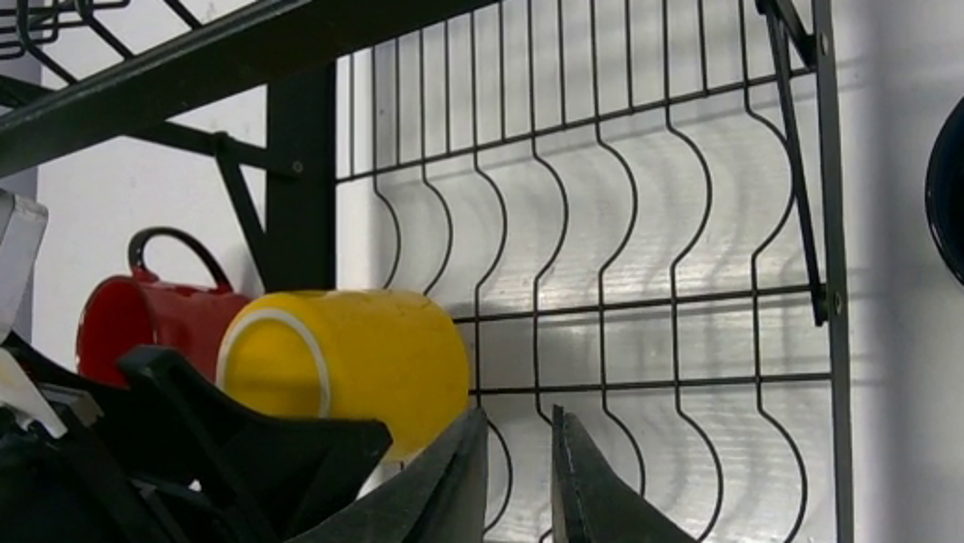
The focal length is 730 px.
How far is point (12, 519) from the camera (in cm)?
21.1
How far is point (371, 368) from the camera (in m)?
0.31
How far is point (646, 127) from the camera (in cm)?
36.0
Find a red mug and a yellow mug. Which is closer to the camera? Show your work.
Red mug: pixel (131, 325), depth ≈ 47.7 cm
Yellow mug: pixel (338, 353), depth ≈ 29.7 cm
Comparison: 29.7 < 47.7
Answer: yellow mug
